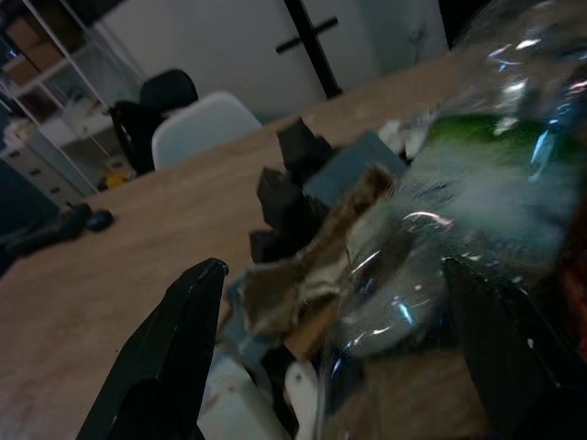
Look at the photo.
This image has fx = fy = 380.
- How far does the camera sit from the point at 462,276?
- 9.7 cm
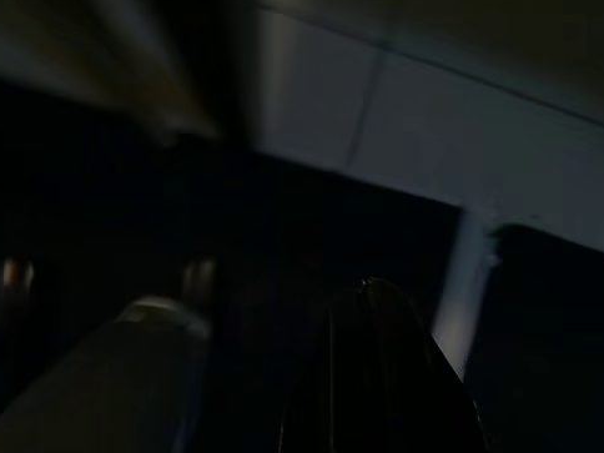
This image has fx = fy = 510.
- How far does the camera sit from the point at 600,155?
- 83.9 cm
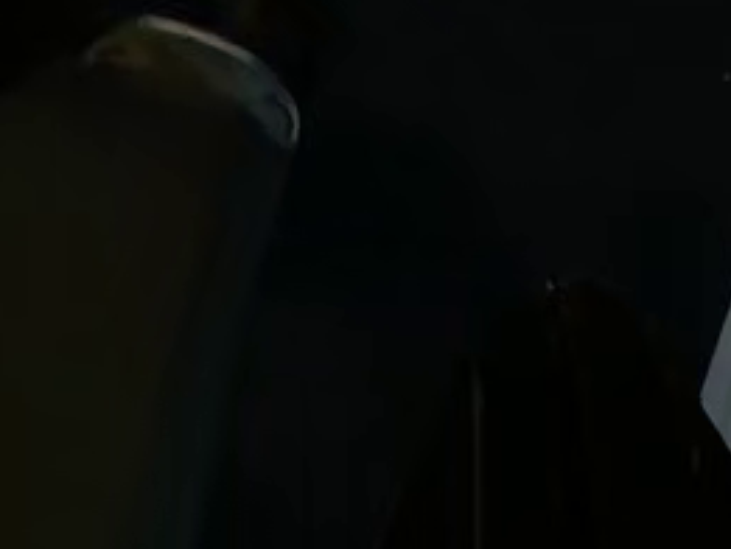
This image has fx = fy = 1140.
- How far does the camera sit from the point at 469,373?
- 8.9 cm
